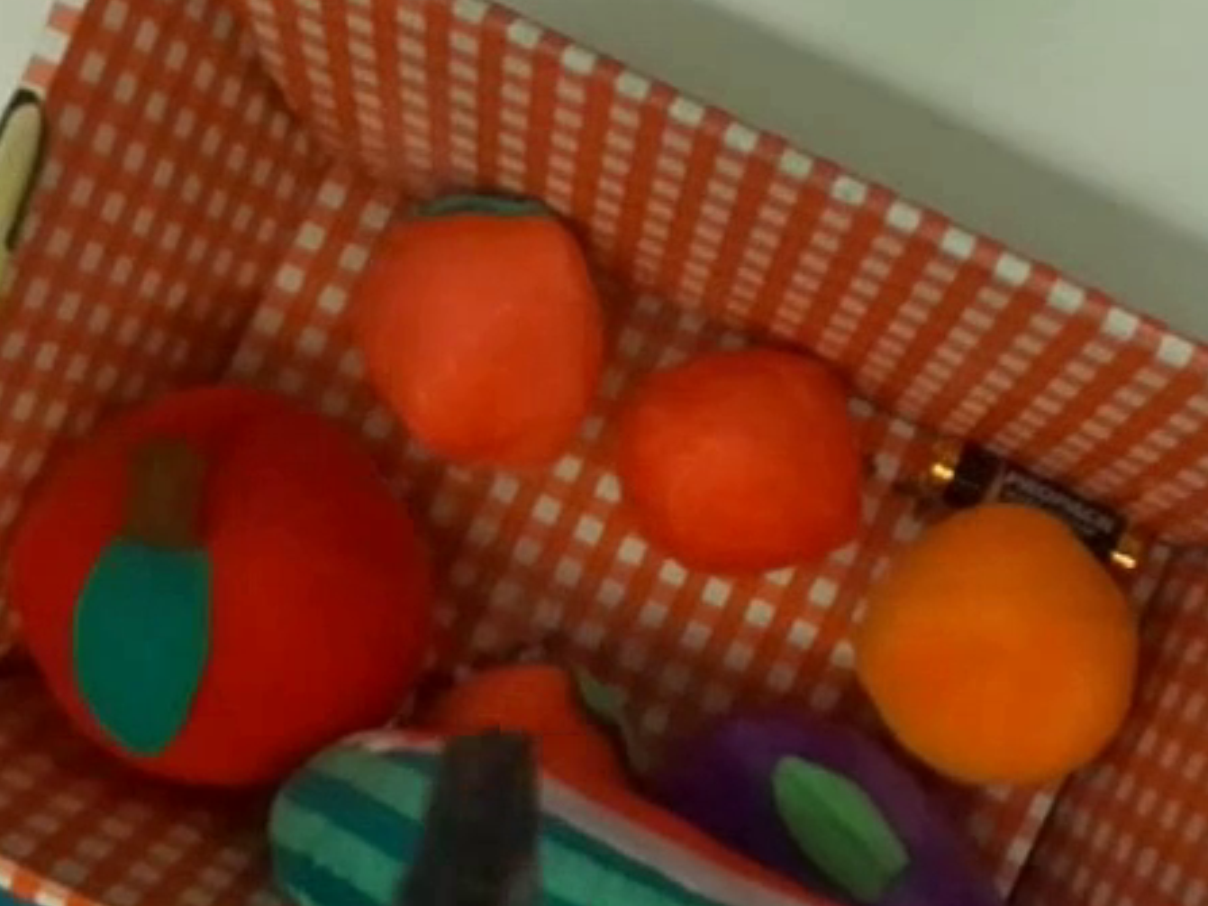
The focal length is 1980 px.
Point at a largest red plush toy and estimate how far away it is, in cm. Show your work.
Location: (309, 580)
Edges: (40, 687), (395, 485)
Span in the image = √((395 - 40)² + (687 - 485)²) = 408 px
Actual span ≈ 7.7 cm
Depth = focal length · actual span / span in the image = 1980 · 7.7 / 408 = 37.4 cm
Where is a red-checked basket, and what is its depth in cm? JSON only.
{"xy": [674, 150], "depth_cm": 35.8}
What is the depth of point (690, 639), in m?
0.442
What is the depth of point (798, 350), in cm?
42.7
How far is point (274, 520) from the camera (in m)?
0.370
